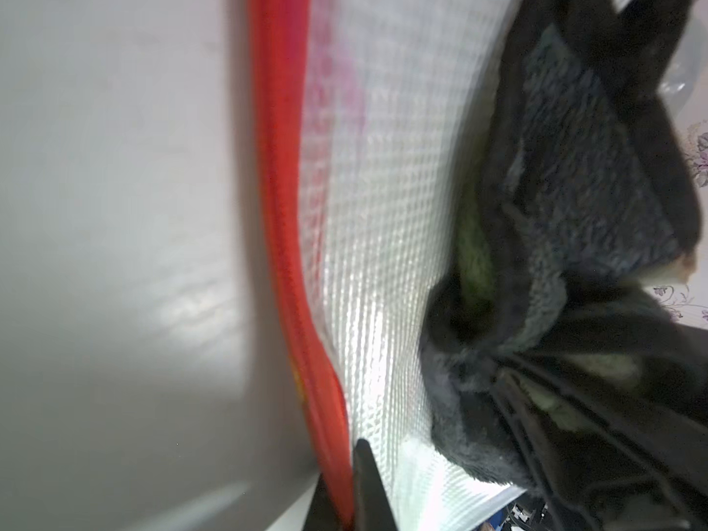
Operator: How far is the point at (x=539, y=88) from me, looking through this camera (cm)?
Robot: Around 7.5 cm
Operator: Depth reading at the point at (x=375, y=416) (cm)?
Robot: Around 10.9 cm
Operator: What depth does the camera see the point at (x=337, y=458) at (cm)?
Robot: Around 8.1 cm
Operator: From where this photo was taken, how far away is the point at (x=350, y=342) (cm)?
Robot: Around 8.6 cm
